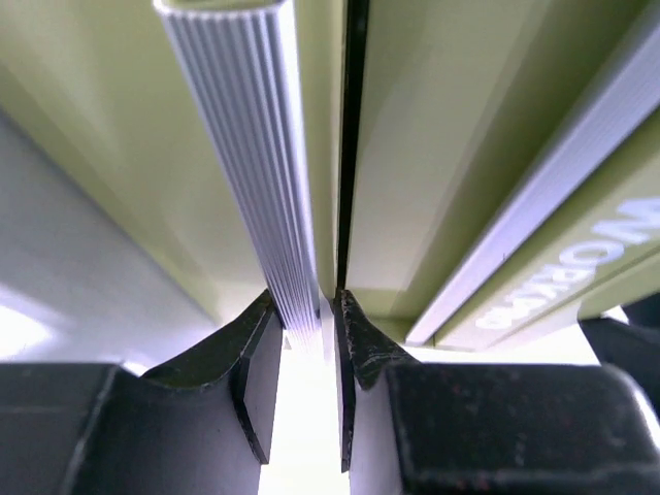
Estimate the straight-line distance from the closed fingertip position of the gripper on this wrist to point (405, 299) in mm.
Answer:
90

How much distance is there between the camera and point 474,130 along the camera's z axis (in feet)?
0.333

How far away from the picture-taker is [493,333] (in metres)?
0.221

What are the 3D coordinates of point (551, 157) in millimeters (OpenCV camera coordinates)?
(52, -21, 90)

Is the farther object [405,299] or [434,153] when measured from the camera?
[405,299]

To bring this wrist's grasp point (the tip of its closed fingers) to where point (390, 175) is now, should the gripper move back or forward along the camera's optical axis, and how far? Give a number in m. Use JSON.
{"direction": "back", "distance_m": 0.026}

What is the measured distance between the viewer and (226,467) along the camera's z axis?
0.215 ft

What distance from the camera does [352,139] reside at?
11.0 centimetres

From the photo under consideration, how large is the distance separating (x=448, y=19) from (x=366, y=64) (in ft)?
0.062

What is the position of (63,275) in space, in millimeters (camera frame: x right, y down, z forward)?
(-77, 7, 119)

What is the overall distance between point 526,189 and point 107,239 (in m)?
0.133

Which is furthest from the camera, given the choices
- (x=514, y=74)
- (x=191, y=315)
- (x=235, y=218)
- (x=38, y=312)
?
(x=191, y=315)

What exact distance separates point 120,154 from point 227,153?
0.056 metres

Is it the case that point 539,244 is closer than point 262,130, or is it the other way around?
point 262,130

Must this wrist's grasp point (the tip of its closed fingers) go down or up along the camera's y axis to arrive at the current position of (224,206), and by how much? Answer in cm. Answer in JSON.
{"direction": "up", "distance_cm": 3.2}

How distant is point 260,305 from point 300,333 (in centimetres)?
3.7

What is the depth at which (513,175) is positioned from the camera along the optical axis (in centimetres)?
11.5

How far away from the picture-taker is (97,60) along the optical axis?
3.34 inches

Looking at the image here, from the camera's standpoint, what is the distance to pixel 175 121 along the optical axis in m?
0.100

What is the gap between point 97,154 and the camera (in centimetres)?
11.1

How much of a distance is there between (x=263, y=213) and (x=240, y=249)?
81mm

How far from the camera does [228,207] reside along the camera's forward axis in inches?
5.37

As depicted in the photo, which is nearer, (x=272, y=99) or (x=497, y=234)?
(x=272, y=99)

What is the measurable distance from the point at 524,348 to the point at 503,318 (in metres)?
0.065

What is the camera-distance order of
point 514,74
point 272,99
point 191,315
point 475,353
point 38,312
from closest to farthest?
point 272,99, point 514,74, point 38,312, point 191,315, point 475,353

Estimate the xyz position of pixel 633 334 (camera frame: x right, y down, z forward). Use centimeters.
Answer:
(13.4, 3.6, 17.2)

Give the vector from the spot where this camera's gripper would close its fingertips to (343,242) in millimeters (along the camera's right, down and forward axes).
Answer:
(14, -20, 20)
